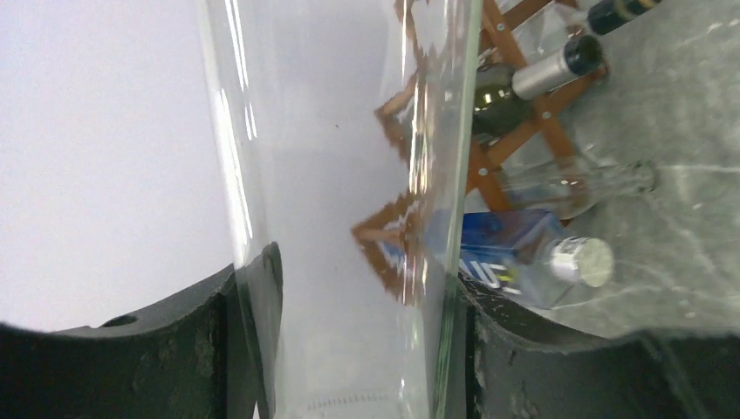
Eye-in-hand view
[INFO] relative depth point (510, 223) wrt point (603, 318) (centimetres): -7
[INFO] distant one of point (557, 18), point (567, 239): point (557, 18)
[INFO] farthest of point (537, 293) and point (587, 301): point (587, 301)
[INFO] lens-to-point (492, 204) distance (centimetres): 38
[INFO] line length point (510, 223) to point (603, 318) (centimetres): 18
